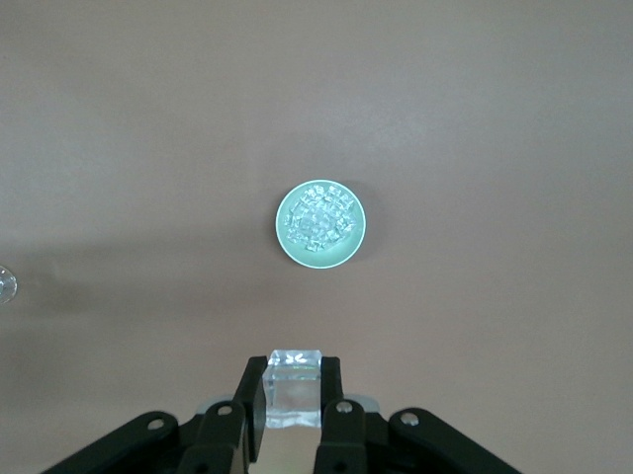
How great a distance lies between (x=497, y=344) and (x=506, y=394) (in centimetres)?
10.2

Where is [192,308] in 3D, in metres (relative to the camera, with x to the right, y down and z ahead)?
(-0.216, 0.120, 0.652)

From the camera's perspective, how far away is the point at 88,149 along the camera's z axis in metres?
0.604

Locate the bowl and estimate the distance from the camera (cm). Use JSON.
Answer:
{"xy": [321, 224], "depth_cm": 60.1}

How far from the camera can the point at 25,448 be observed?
69.8 centimetres

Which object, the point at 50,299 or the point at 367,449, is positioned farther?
the point at 50,299

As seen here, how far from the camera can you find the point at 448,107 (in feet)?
1.952

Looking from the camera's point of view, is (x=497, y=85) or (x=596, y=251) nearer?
(x=497, y=85)

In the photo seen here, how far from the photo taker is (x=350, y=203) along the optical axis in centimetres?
58.5

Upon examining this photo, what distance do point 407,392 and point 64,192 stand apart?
675 mm

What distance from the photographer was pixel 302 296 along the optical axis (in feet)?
2.129

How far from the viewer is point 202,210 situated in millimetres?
622

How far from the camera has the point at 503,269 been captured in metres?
0.642

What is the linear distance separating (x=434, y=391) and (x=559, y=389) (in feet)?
0.742

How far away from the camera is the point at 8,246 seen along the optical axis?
63.1 centimetres

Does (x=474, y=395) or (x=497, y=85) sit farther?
(x=474, y=395)

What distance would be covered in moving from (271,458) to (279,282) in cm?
34.3

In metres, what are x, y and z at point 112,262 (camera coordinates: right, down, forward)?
(-0.346, 0.040, 0.637)
